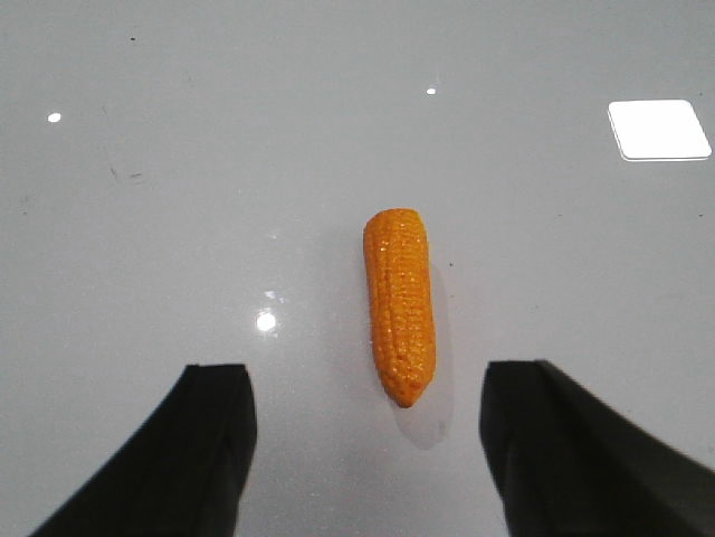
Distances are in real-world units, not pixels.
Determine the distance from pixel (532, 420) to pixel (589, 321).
294 millimetres
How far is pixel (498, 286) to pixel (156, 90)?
384 millimetres
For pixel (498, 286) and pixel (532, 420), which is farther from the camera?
pixel (498, 286)
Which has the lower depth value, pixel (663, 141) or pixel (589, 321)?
pixel (589, 321)
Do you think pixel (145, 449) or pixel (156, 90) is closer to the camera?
pixel (145, 449)
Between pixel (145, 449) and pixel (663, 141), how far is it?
480 millimetres
